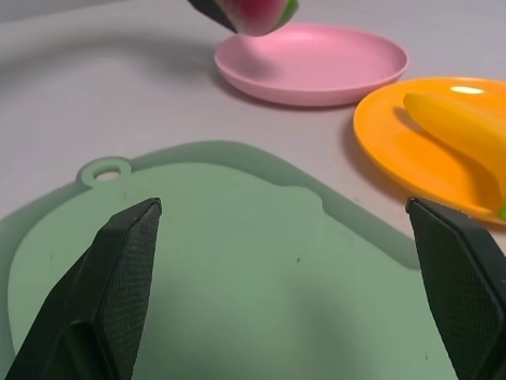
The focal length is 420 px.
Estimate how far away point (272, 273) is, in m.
0.220
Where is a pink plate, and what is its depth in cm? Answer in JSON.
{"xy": [309, 64], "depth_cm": 44.6}
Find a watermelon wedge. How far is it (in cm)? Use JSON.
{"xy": [258, 5], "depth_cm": 34.6}
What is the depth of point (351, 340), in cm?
18.8
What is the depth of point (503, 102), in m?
0.354
